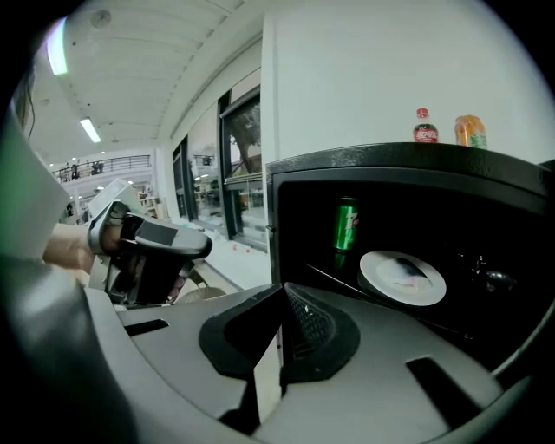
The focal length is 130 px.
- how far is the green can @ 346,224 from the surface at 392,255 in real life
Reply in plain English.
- The actual distance between the surface at 392,255 and the green can @ 346,224 is close to 10.8 cm.
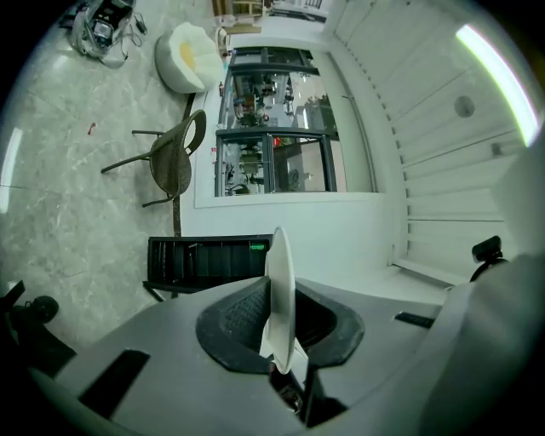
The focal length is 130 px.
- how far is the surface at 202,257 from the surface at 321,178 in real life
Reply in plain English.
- The actual distance between the surface at 321,178 and the surface at 202,257 is close to 163.3 cm.
